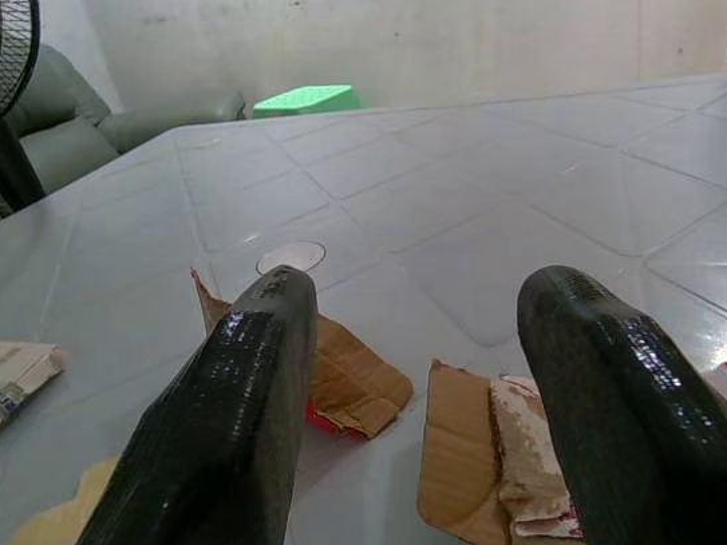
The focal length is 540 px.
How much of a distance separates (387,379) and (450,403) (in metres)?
0.04

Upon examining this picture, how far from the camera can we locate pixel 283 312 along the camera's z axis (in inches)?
3.14

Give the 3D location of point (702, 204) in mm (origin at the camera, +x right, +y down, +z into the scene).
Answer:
(222, -45, 348)

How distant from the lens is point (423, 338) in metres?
0.28

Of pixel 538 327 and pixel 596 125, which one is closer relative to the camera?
pixel 538 327

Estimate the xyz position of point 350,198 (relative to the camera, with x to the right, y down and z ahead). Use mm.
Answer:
(-12, -63, 464)

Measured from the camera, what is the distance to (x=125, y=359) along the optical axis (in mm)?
309

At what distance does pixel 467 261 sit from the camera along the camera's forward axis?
33.5 cm

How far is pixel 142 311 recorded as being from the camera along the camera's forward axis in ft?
1.16

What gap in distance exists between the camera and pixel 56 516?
21.4 centimetres

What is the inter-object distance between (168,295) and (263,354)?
0.32 metres

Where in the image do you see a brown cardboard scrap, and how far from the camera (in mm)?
(492,470), 187 mm

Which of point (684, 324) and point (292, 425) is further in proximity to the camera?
point (684, 324)

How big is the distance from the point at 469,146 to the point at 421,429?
0.37m

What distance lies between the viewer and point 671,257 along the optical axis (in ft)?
0.99

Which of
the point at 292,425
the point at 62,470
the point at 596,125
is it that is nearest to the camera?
the point at 292,425

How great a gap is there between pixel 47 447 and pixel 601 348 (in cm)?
27.0

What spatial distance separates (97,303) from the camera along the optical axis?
377 mm
